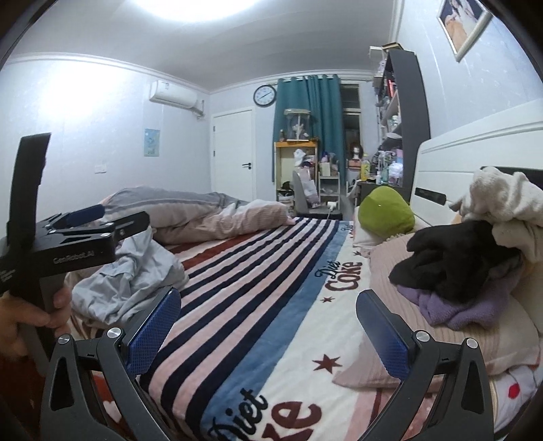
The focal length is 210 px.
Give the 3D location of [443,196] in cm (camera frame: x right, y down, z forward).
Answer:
(82.9, -15.3, 71.6)

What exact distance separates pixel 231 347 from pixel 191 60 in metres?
3.329

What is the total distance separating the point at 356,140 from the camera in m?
2.751

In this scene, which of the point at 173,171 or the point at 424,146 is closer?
the point at 424,146

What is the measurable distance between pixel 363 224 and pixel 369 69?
2995 millimetres

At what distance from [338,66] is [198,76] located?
2253mm

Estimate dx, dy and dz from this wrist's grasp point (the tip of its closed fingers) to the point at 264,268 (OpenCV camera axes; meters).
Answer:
(-0.011, 0.104, 0.624)

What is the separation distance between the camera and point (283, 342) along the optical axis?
0.391 metres

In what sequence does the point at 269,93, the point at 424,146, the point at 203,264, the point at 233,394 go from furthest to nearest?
the point at 269,93 → the point at 424,146 → the point at 203,264 → the point at 233,394

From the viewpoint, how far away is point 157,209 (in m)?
0.815

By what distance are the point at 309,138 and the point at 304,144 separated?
127mm

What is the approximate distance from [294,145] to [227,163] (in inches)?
53.36

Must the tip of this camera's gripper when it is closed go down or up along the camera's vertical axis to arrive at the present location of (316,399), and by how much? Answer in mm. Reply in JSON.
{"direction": "down", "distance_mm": 232}

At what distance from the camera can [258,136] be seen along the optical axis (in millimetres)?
3272

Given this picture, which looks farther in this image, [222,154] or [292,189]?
[222,154]

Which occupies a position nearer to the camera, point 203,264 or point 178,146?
point 203,264

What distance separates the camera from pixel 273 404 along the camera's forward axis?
9.50 inches

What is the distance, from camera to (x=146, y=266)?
55.9 cm

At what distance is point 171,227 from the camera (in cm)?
94.2

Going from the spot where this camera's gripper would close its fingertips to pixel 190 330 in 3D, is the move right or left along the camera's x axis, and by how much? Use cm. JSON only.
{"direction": "left", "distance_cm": 17.3}

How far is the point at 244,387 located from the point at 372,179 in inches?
68.47

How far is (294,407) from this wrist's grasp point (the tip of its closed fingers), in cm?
26.3

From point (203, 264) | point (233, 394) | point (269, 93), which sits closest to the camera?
point (233, 394)

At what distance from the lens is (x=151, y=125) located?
2428mm

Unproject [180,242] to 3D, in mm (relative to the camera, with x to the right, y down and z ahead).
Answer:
(-433, 66, 986)

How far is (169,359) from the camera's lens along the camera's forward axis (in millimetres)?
311

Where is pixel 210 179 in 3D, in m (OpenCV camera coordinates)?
(-1.076, -0.960, 3.831)
